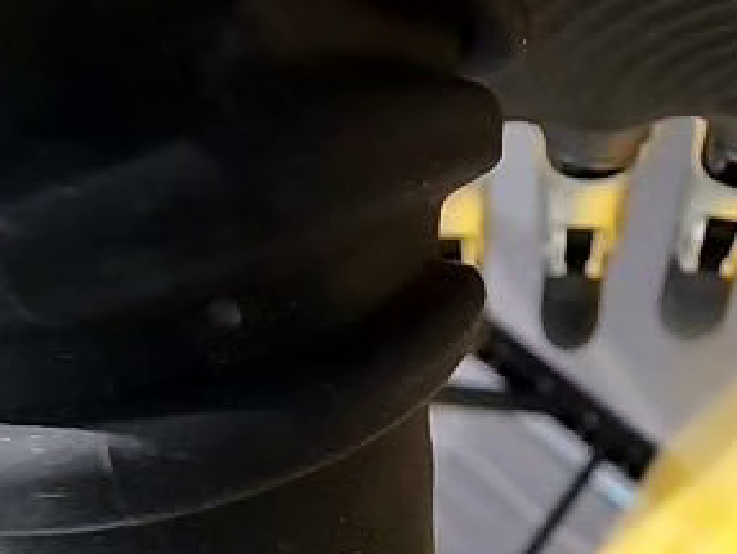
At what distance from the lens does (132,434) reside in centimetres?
6.4

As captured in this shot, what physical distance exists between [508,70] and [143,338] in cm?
4.3

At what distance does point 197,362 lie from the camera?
6.6 centimetres

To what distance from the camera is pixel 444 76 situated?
0.068m

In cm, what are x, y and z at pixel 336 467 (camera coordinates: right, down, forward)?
(-0.3, 1.8, 7.3)

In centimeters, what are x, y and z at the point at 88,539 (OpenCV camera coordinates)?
(-2.6, 2.4, 7.2)

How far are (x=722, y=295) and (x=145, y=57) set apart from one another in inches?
6.05

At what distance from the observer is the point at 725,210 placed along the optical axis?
15.0 cm

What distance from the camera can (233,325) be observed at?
0.065 metres

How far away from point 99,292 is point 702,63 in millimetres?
62

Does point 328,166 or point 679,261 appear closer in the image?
point 328,166

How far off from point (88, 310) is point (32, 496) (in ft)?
0.057

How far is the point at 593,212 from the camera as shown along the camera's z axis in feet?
0.510

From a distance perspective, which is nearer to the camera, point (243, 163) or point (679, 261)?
point (243, 163)

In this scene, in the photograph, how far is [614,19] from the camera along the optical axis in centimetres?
7.4

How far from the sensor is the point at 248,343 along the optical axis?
2.59 inches

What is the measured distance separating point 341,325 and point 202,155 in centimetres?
1.9

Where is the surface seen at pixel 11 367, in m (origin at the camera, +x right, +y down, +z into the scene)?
(-0.028, 0.007, 0.064)

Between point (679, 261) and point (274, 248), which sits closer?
point (274, 248)

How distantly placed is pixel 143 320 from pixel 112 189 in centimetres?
1.1

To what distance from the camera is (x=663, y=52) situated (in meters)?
0.079
